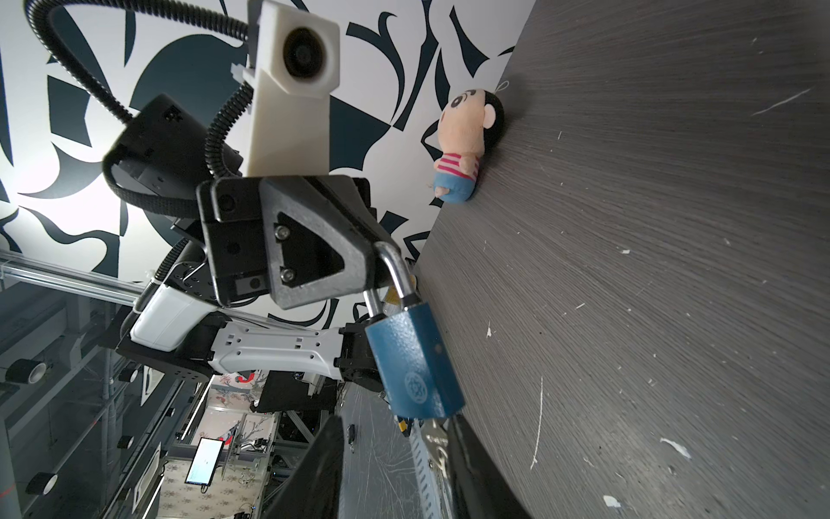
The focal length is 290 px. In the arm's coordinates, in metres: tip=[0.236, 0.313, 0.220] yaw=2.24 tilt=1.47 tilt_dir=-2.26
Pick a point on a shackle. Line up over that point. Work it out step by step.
Shackle: pixel (394, 269)
Going straight down, the gripper lands at: (743, 502)
Offset right in the picture ≈ 0.026 m, ignoring height (the point only appears left of the landing spot because of the viewpoint)
Offset up in the picture ≈ 0.039 m
Picture right, in the arm's axes = (cos(yaw), sin(yaw)) = (cos(2.24), sin(2.24)) = (-0.620, 0.784)
Picture up, in the arm's axes = (-sin(yaw), cos(yaw)) = (-0.784, -0.620)
Move = offset right × picture right + offset up × picture up = 0.026 × (-0.620, 0.784) + 0.039 × (-0.784, -0.620) = (-0.047, -0.004) m
Target = tip + move = (0.236, 0.313) + (-0.047, -0.004) = (0.189, 0.309) m
Distance to move = √((-0.047)² + (-0.004)²) = 0.047 m
Lined up to begin with (within 0.02 m)? 0.047 ≥ 0.02, so no
